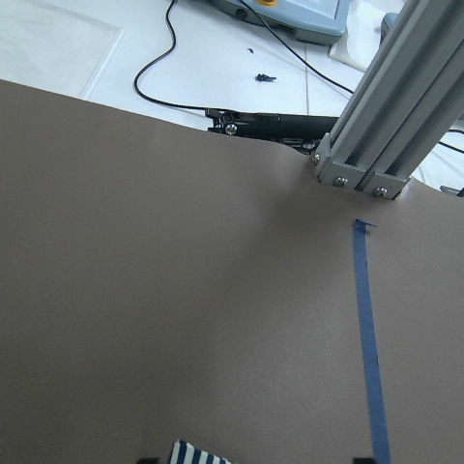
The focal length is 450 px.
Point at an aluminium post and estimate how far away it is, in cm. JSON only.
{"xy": [418, 97], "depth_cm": 27.7}
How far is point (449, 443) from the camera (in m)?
0.251
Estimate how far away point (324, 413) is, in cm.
24.4
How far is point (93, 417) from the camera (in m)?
0.216
